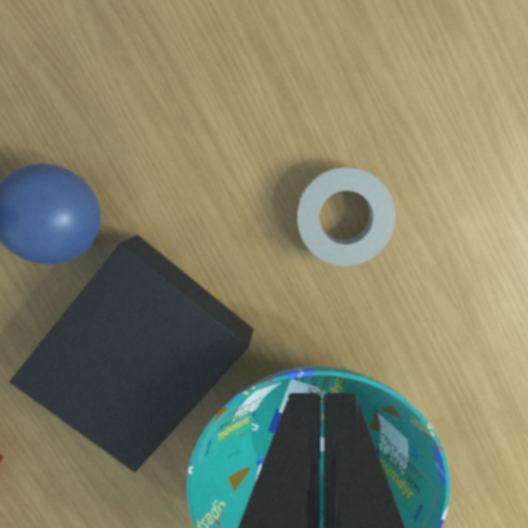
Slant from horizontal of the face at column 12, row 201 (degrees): 23°
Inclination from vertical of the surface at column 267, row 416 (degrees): 90°
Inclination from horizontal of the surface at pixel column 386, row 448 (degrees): 61°
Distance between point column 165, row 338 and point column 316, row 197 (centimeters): 12.2 cm
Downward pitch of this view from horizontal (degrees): 77°
